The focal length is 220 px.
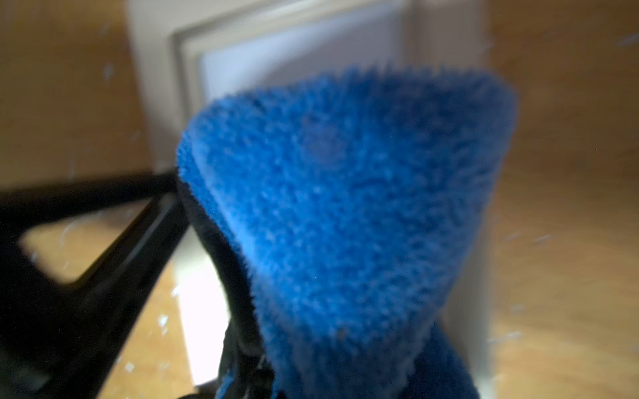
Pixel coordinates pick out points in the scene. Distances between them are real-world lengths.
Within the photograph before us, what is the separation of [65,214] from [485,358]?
0.173 metres

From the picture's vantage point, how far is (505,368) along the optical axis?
0.105 meters

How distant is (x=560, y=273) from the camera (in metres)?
0.095

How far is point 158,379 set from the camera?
0.156 meters

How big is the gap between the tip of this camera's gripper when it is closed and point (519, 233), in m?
0.094

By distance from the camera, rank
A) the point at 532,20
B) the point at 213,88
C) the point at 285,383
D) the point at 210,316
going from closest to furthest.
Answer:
the point at 285,383, the point at 532,20, the point at 213,88, the point at 210,316

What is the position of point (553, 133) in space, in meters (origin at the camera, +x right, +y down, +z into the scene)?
(0.095, -0.025, 0.090)

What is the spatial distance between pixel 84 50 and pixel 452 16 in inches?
7.78

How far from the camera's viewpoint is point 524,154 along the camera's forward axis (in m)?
0.093

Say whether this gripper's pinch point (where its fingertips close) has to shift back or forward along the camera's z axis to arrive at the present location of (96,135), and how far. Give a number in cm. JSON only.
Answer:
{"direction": "forward", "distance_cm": 4.3}

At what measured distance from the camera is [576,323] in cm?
9.6

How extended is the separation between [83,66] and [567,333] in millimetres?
284

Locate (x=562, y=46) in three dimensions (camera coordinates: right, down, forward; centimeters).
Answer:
(9.4, -5.5, 8.6)

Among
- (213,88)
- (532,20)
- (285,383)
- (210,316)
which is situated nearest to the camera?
(285,383)

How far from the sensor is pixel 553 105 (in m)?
0.089

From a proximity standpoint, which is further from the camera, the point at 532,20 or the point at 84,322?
the point at 532,20

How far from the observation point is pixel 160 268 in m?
0.083

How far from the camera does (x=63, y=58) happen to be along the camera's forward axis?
0.445 feet

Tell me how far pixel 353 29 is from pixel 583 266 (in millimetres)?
134

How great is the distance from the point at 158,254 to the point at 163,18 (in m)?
0.115

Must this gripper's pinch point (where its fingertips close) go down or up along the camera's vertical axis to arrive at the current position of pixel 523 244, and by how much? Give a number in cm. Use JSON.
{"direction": "up", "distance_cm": 3.2}

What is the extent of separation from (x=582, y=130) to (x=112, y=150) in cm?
23.6

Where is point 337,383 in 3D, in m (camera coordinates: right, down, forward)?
(0.004, 0.039, 0.050)

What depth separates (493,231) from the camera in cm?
9.9

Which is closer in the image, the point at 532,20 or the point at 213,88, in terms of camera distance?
the point at 532,20

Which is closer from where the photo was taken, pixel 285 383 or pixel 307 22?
pixel 285 383

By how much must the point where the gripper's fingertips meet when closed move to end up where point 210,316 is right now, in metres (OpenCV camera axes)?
(-0.067, 0.017, 0.042)
